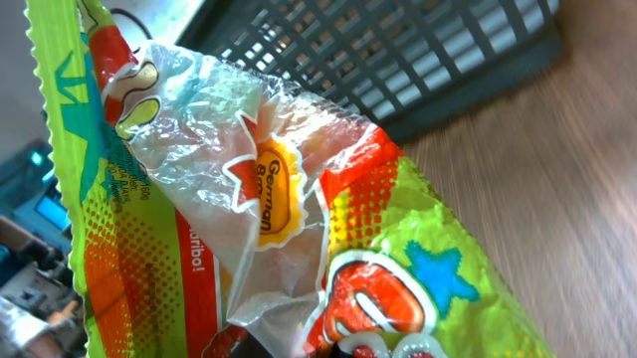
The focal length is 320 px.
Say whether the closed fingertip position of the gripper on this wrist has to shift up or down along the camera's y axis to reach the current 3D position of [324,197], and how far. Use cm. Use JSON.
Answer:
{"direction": "up", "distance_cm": 2.9}

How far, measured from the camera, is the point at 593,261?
6.99 inches

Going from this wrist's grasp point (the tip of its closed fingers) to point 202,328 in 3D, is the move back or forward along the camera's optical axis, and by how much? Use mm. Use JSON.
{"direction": "forward", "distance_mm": 27}

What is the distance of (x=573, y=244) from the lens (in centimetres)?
19.1

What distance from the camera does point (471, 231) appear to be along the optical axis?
0.248m

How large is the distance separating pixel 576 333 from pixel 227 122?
0.642ft

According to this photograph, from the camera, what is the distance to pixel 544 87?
0.299 metres

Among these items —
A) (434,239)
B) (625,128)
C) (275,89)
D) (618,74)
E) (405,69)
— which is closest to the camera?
(434,239)

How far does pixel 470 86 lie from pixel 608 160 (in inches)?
6.64

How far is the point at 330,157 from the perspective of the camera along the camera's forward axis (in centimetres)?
9.2

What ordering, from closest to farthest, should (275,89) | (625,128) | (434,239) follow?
1. (434,239)
2. (275,89)
3. (625,128)

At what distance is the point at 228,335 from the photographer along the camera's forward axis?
0.121 meters

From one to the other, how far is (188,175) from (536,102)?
1.037 feet

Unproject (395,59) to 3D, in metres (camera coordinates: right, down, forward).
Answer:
(0.086, -0.128, 0.348)

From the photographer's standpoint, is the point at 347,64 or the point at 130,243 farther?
the point at 347,64

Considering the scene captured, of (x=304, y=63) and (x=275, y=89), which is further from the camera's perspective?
(x=304, y=63)

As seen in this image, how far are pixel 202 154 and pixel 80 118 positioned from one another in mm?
40

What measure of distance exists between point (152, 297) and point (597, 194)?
0.252 m

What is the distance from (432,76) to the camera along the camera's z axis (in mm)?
352

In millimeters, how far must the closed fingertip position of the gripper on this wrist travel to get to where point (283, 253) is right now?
17

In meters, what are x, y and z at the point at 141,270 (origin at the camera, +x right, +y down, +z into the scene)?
(-0.062, 0.033, 0.114)

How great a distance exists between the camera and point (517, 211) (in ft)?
0.761

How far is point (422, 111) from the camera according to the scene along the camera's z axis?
0.385 meters

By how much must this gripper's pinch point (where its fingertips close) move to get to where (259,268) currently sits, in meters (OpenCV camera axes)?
(-0.018, -0.005, 0.011)

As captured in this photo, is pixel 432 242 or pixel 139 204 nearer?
pixel 432 242

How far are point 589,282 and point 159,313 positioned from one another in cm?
21.2

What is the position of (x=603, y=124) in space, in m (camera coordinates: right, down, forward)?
(0.207, -0.038, 0.230)
